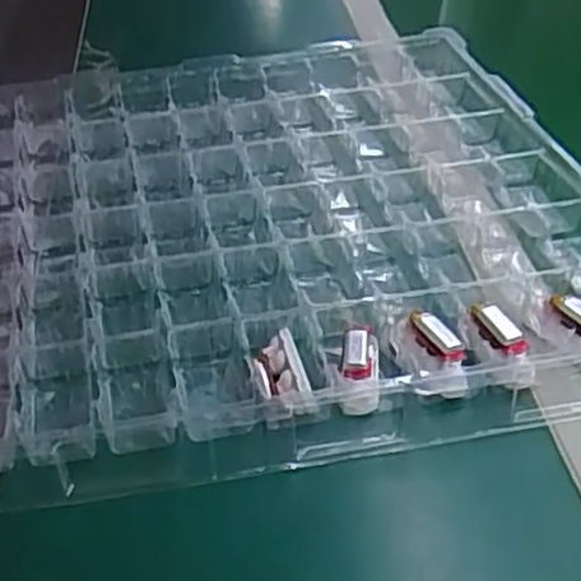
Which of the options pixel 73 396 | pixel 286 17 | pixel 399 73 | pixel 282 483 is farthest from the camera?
pixel 286 17

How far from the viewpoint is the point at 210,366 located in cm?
48.2

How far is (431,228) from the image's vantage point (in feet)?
1.87

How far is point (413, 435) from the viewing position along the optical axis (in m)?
0.43

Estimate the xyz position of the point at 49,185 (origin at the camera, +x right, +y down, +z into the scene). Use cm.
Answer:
(-19.3, -8.3, 64.1)

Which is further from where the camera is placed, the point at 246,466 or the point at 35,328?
the point at 35,328

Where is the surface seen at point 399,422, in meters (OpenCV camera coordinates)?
(0.059, 0.073, 0.439)

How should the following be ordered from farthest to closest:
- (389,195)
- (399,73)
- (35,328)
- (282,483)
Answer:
(399,73)
(389,195)
(35,328)
(282,483)

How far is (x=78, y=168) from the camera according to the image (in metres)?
0.64

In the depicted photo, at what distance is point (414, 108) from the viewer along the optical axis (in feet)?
2.48

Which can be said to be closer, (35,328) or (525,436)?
(525,436)

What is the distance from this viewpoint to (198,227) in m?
0.58

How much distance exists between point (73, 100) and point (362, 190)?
284mm

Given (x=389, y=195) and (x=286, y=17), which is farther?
(x=286, y=17)

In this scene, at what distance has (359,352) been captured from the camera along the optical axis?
0.45 metres

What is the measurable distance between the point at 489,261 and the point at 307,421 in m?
0.20

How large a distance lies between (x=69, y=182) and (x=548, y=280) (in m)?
0.36

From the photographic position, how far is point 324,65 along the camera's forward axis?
0.79 meters

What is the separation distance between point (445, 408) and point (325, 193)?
220 mm

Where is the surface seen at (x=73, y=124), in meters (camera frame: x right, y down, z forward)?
(-0.190, -0.143, 0.707)

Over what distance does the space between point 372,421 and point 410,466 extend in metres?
0.04

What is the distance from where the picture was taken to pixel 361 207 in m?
0.62

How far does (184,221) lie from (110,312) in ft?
0.34
